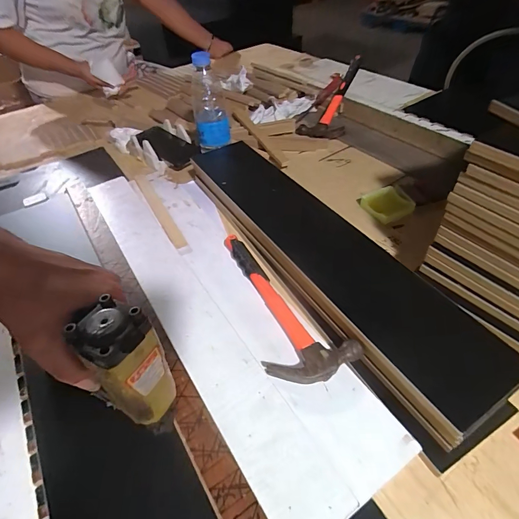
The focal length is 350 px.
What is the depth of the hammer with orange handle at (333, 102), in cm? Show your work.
Opposite edges: (361, 56), (297, 134)
Real size ~ 24.3 cm
Size in the image = sqrt((361 - 297)**2 + (134 - 56)**2) = 101 px
Distance from the camera = focal length * real size / size in the image = 350 * 24.3 / 101 = 84.2 cm
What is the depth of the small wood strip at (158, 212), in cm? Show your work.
Opposite edges: (139, 176), (183, 249)
Real size ~ 14.7 cm
Size in the image = sqrt((183 - 139)**2 + (249 - 176)**2) = 85 px
Distance from the camera = focal length * real size / size in the image = 350 * 14.7 / 85 = 60.5 cm
